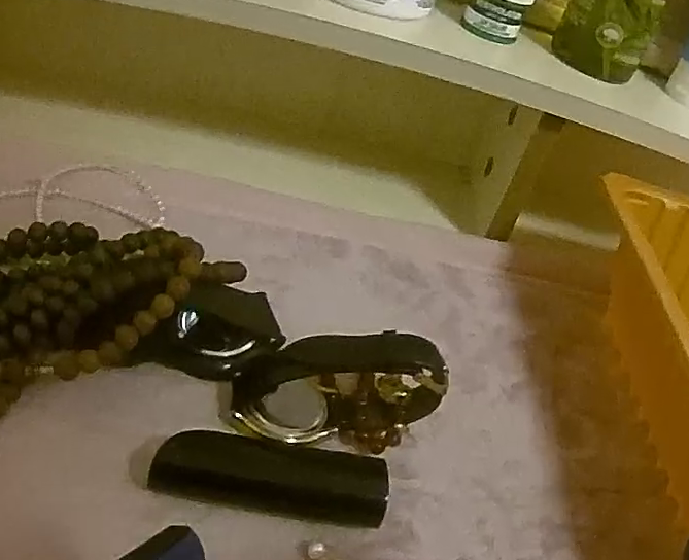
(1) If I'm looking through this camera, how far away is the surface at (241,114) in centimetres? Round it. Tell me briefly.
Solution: Roughly 43 cm.
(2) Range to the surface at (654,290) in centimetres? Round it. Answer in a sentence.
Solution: I'd say 30 cm.
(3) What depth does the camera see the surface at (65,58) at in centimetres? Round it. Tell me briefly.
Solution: About 42 cm from the camera.
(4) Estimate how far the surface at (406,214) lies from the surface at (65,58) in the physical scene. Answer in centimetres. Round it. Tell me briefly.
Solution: Best guess: 22 cm.
